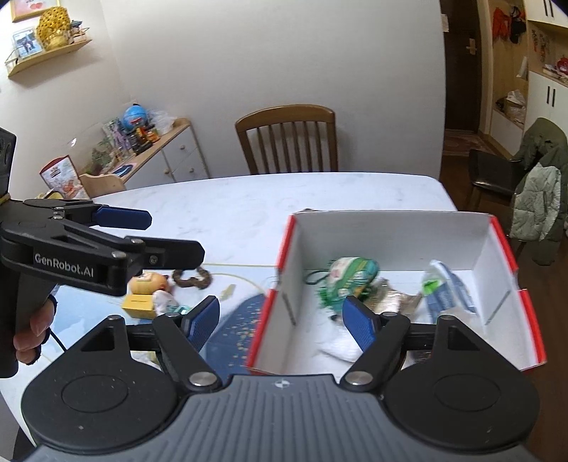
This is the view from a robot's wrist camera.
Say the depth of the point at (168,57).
Close to 101.3 centimetres.
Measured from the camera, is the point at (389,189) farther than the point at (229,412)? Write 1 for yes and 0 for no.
1
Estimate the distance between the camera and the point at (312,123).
Approximately 109.1 centimetres.
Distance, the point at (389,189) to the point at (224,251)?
About 35.9 centimetres, straight-line.
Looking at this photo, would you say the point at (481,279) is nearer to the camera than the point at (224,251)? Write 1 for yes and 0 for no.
1
